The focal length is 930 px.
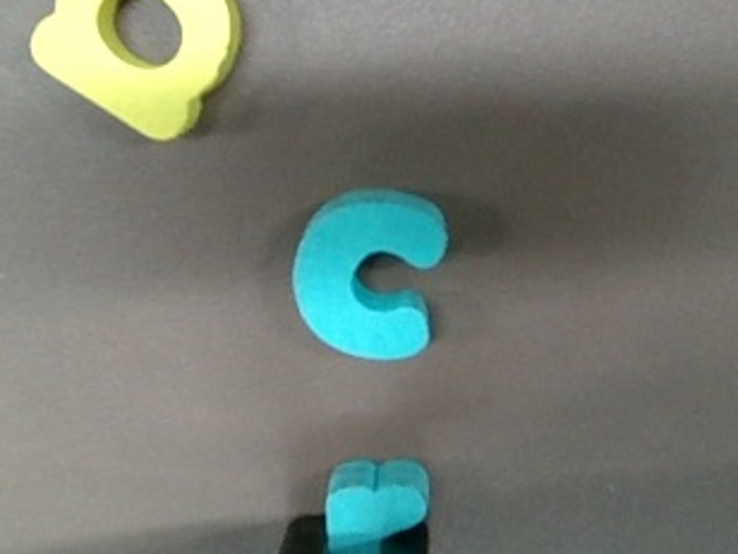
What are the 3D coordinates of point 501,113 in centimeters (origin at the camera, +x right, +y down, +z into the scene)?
(2.0, -2.4, 13.5)

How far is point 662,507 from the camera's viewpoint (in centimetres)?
15.5

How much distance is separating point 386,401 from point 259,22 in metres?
0.062

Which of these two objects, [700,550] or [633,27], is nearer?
[633,27]

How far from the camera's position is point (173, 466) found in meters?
0.157

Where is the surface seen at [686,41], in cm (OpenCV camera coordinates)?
(4.6, -3.4, 13.1)

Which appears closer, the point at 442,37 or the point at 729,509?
the point at 442,37

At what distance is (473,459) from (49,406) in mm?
70

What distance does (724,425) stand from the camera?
15.0 centimetres

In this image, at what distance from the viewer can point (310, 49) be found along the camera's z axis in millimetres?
134

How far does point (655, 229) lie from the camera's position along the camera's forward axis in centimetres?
14.0

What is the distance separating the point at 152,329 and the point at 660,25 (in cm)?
9.0

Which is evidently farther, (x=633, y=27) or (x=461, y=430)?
(x=461, y=430)

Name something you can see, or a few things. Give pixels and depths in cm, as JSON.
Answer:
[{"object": "light-blue letter", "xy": [372, 502], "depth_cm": 15.1}]

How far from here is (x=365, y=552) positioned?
15.4cm

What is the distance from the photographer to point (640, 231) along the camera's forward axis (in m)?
0.140

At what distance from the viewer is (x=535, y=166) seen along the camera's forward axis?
5.42 inches

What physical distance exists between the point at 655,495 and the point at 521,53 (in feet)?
0.251
